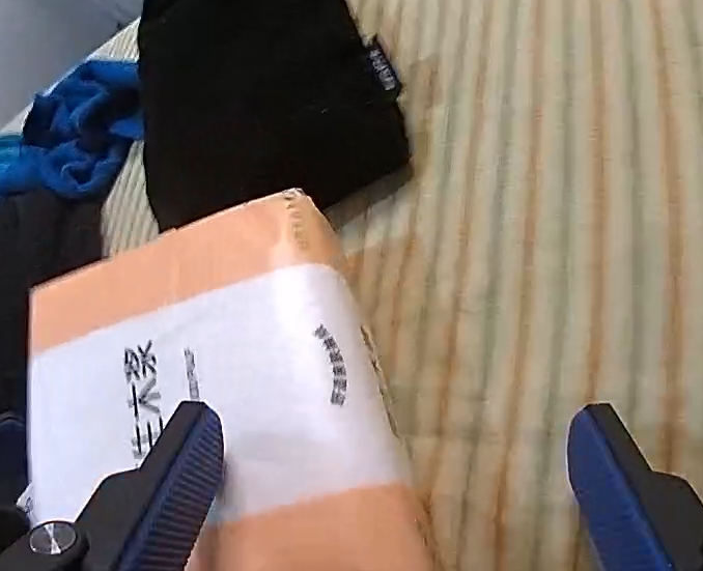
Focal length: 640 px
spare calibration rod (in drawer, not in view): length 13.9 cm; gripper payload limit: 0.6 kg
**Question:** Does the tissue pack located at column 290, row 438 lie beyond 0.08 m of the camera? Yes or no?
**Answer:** Yes

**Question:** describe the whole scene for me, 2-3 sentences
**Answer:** A wrist-view shot looks down at a striped cloth-like surface, with two blue and black gripper jaws at the bottom edge. An orange and white package with dark printed characters sits at the lower left, partly behind the left jaw. Behind it are a folded black fabric item with a small tag and a crumpled blue cloth.

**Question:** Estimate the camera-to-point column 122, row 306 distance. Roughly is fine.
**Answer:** Roughly 0.15 m

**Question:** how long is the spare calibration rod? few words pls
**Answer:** 13.9 cm long

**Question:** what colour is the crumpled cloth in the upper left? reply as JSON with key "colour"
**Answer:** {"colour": "blue"}

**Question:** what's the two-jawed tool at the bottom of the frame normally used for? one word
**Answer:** Gripping

